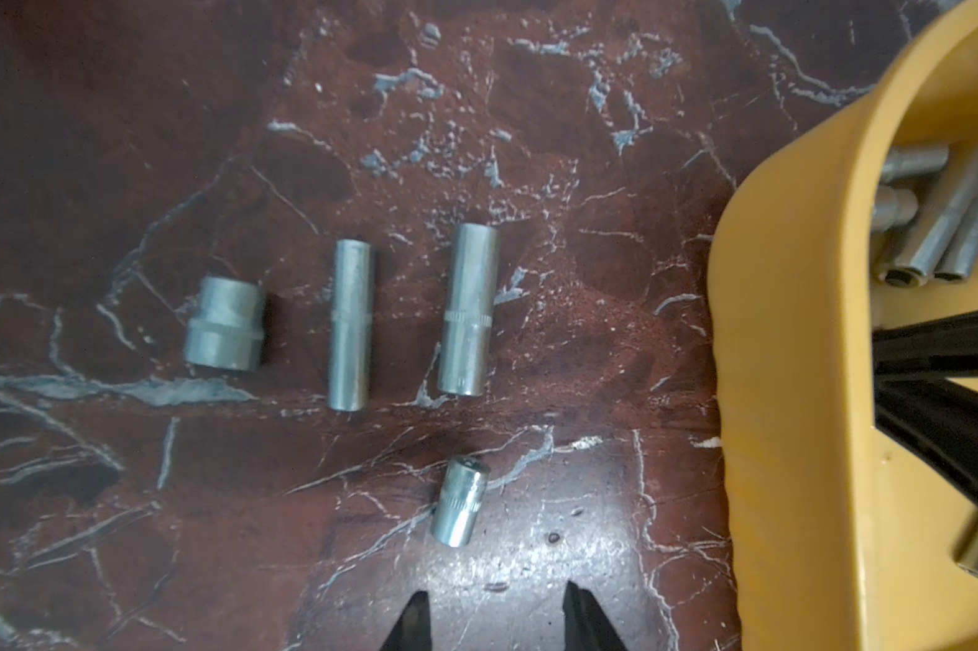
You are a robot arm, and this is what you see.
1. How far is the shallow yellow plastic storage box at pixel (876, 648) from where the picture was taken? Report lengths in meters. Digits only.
0.094
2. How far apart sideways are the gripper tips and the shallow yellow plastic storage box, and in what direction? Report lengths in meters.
0.085 right
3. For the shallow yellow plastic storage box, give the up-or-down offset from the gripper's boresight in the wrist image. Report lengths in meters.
0.007 down
